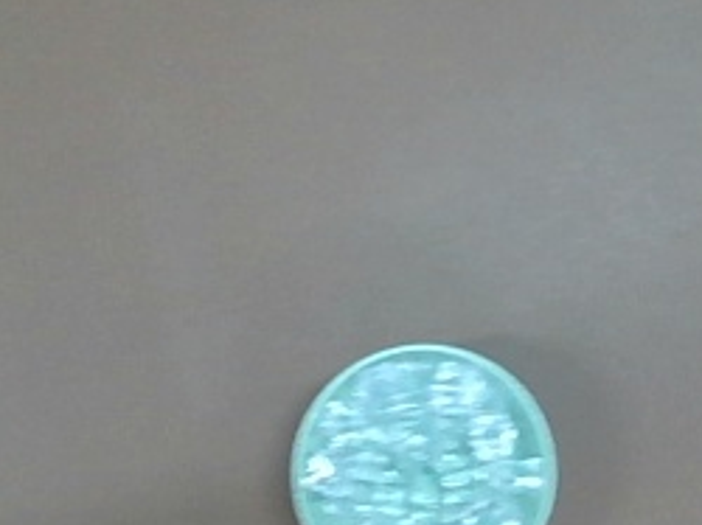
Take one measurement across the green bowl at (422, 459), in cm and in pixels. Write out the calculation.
Real span ≈ 13.8 cm
Edge pixels: (290, 474), (557, 474)
Span in pixels = 557 - 290 = 267 px
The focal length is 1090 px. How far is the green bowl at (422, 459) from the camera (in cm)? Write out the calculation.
Depth = focal length * real span / span in pixels = 1090 * 13.8 / 267 = 56.3 cm
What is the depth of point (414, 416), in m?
0.576
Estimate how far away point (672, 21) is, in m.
0.602
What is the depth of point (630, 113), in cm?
60.4
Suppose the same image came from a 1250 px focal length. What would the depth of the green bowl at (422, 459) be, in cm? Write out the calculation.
Depth = focal length * real span / span in pixels = 1250 * 13.8 / 267 = 64.6 cm
